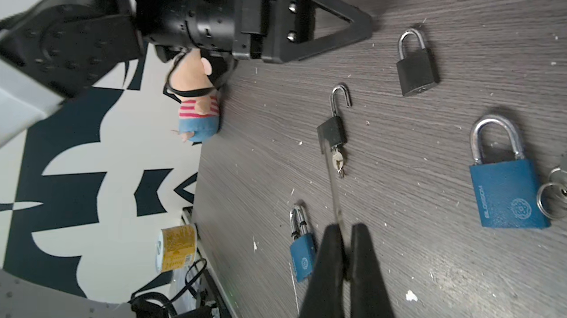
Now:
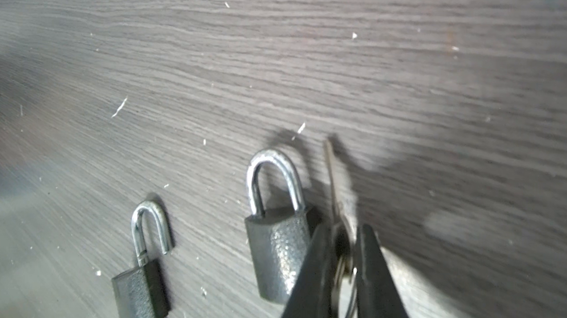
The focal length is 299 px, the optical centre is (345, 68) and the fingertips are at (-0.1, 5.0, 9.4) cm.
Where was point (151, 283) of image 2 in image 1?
[339, 124]
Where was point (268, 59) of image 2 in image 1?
out of view
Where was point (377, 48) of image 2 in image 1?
out of view
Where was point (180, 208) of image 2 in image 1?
[356, 84]
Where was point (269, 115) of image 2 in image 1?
[408, 19]
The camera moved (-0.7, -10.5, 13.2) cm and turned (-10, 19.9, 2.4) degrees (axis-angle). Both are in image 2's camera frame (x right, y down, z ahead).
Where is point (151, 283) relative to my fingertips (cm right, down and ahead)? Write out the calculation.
Same point in image 1: (339, 124)
Lens distortion: small
Without the rotation = (339, 124) rotated by (10, -19.9, -2.4) degrees = (232, 75)
Disparity in y = 75 - 283 = -208 px
Pixels from centre = 75 - 68 = 7 px
Depth = (focal length × move down - pixels from centre × move ahead) / disparity = (299 × (-10.5) - 7 × 13.2) / (-208) = (-3139.5 - 92.4) / (-208) = -3231.9 / (-208) = 15.5 cm
Right of the camera ≈ -10.1 cm
Down from the camera ≈ 10.5 cm
From the fingertips = (right, down, depth) - fingertips = (-10.1, 10.5, 15.5) - (-0.1, 5.0, 9.4) = (-10.0, 5.5, 6.1) cm
Would closing now pinch that exact spot? no
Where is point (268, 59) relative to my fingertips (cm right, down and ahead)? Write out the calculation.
Same point in image 1: out of view, so can't triangulate
Depth by eye ≈ 12.3 cm
Right of the camera = (x - centre x) × depth / focal length = (268 - 345) × 12.3 / 299 = -3.2 cm
Down from the camera = (y - centre y) × depth / focal length = (59 - 68) × 12.3 / 299 = -0.4 cm
From the fingertips = (right, down, depth) - fingertips = (-3.2, -0.4, 12.3) - (-0.1, 5.0, 9.4) = (-3.1, -5.4, 2.9) cm
Would closing now pinch that exact spot? no
